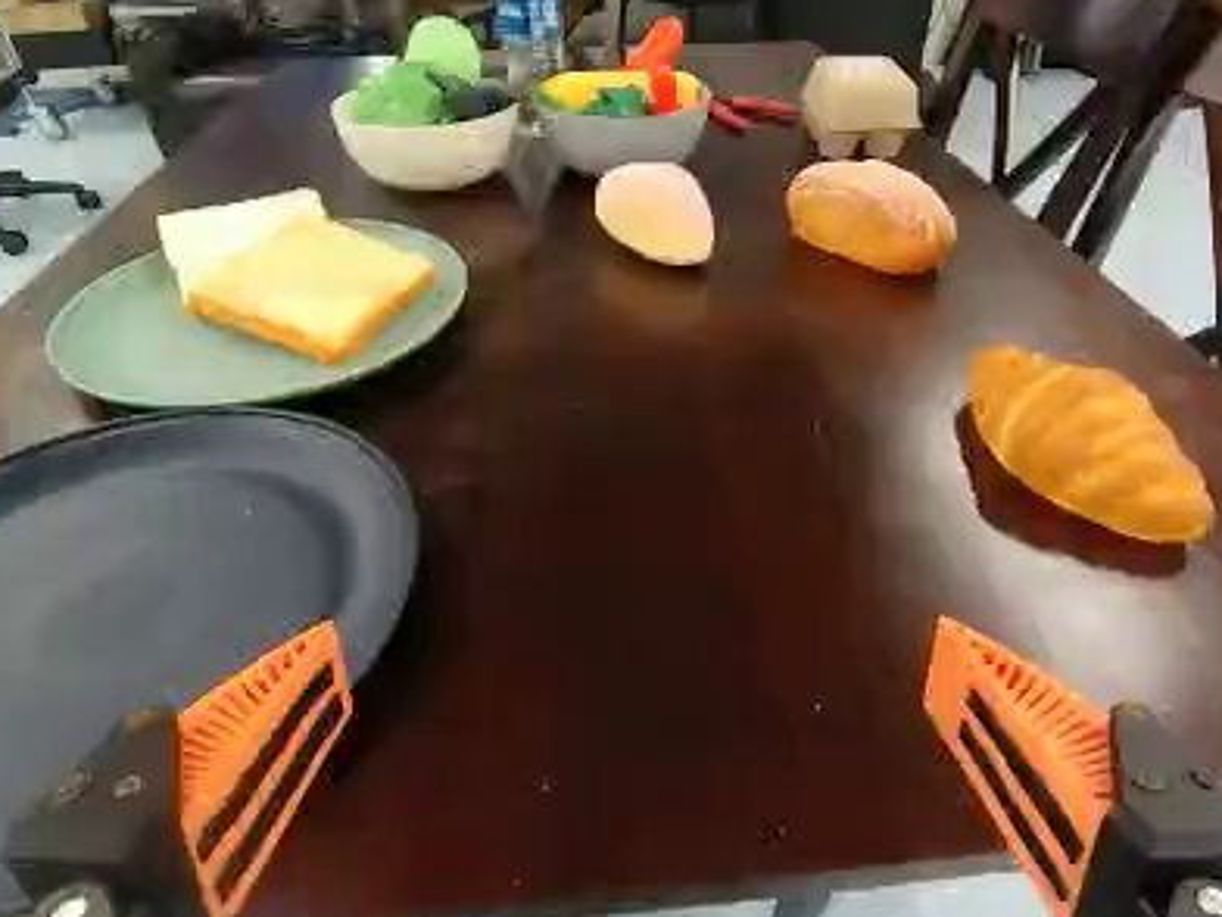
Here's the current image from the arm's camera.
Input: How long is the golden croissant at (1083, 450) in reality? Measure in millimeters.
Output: 139 millimeters
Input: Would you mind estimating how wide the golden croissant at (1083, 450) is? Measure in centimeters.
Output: 6.6 centimeters
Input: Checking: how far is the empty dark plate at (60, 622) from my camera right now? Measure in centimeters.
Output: 29.3 centimeters
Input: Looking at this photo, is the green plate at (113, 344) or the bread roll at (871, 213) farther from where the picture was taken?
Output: the bread roll
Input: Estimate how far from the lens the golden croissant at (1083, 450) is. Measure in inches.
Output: 13.4 inches
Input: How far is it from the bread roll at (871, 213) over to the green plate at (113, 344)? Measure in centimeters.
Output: 49.5 centimeters
